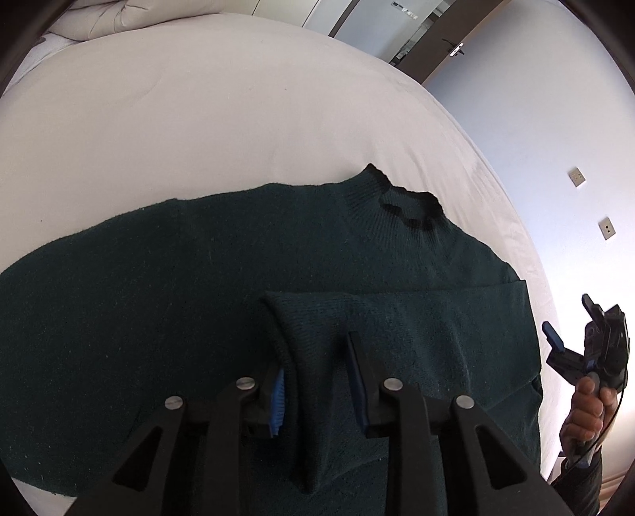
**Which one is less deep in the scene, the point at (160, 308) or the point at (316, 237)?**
point at (160, 308)

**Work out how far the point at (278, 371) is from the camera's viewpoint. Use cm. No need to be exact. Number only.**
9

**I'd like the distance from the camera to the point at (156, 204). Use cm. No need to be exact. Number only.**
10

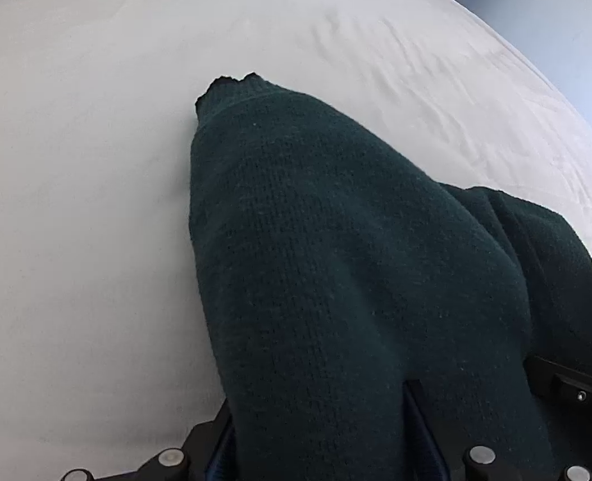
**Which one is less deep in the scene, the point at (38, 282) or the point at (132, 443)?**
point at (132, 443)

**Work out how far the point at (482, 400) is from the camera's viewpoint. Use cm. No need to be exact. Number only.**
10

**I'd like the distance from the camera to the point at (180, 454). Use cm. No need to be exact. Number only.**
7

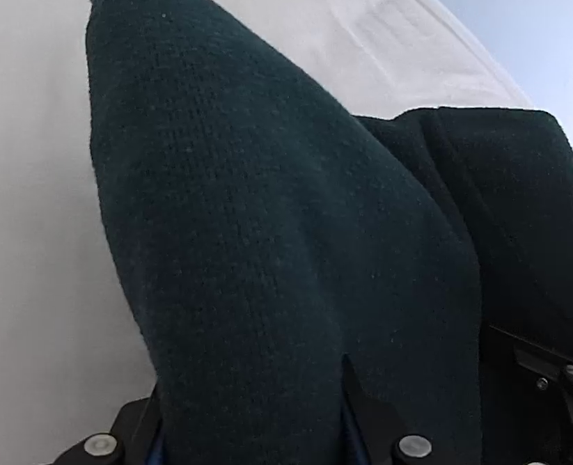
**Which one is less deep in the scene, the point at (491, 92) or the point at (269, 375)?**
point at (269, 375)

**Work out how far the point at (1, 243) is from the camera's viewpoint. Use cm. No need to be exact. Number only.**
18

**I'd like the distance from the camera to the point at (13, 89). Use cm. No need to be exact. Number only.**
23

